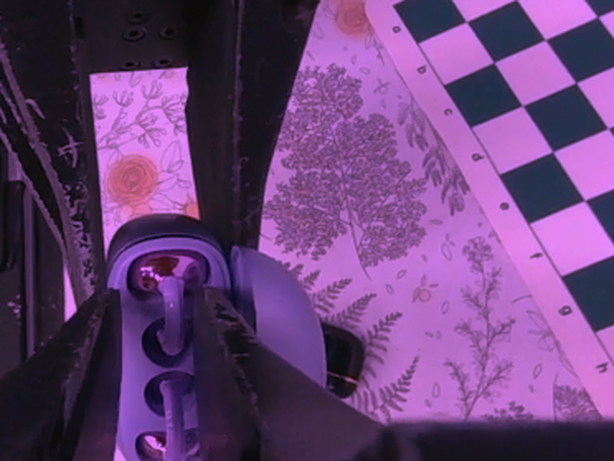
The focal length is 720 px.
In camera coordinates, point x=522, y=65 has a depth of 52 centimeters.
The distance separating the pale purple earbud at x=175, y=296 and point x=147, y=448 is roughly 4 centimeters.
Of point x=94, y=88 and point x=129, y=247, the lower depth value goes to point x=129, y=247.
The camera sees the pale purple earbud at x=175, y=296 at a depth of 15 centimeters.
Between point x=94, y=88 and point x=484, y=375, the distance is 34 centimeters.
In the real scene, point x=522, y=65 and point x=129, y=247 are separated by 43 centimeters, point to point.
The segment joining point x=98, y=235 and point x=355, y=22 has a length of 42 centimeters.
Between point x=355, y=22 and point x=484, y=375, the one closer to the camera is point x=484, y=375.
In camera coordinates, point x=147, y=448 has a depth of 17 centimeters.
